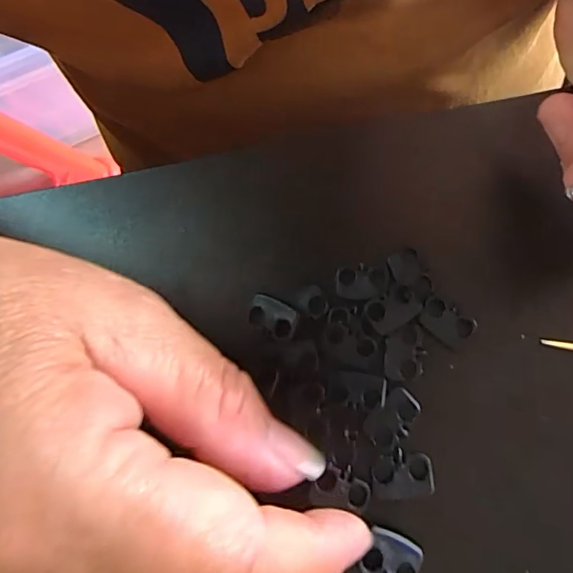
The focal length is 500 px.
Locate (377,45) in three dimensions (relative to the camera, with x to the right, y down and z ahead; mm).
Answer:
(38, -100, 187)

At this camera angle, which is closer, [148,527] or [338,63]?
[148,527]

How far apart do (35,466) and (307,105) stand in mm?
173

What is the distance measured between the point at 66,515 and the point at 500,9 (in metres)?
0.23

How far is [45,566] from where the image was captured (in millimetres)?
94

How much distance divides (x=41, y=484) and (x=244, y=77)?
0.537 ft

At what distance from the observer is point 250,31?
165mm

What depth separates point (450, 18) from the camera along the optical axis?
187 mm

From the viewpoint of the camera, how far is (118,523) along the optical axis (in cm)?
9.5

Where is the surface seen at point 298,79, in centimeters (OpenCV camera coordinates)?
(0.6, -9.1, 20.3)

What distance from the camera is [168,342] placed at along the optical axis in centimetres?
12.5

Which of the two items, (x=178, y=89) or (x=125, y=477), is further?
(x=178, y=89)

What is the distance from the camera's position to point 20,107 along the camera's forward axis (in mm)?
931

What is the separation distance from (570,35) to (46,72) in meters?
0.92

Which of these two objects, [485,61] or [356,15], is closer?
[356,15]

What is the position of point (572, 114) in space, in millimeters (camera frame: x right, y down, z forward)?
(81, -48, 124)

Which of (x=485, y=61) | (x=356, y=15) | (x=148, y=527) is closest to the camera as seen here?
(x=148, y=527)

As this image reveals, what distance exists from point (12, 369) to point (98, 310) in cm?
2.2

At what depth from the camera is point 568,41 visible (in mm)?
158

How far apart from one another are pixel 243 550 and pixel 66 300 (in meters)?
0.06

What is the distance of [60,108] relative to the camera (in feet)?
3.25

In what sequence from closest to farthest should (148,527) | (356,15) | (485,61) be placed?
(148,527) < (356,15) < (485,61)

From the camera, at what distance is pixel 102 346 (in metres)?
0.12
